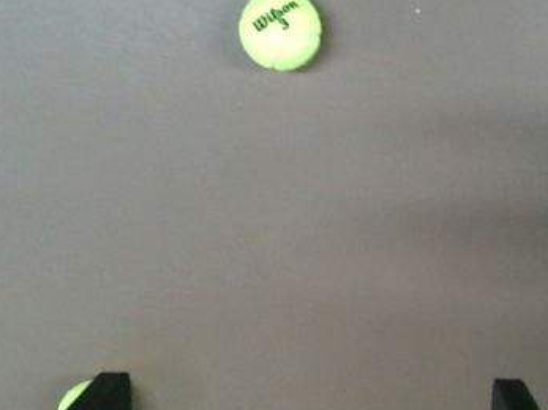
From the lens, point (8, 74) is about 58.9cm away.
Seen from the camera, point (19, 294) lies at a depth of 64.5cm.
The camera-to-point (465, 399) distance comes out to 62.2cm.
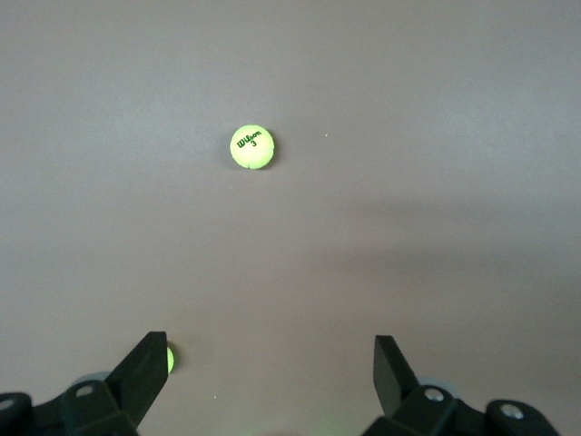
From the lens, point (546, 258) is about 61.5cm away.
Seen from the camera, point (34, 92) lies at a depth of 57.7cm.
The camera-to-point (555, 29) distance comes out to 55.4cm.
